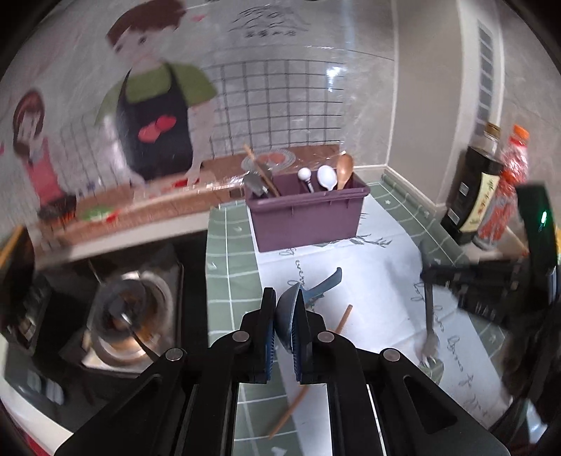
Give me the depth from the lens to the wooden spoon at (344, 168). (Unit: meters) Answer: 0.359 m
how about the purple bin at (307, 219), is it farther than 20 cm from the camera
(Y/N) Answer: Y
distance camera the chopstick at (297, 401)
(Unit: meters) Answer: 0.191 m
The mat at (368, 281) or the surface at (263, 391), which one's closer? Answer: the surface at (263, 391)
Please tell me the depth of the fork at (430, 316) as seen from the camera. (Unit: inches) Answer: 8.8 in
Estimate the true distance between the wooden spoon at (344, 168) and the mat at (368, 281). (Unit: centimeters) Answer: 19.7 cm
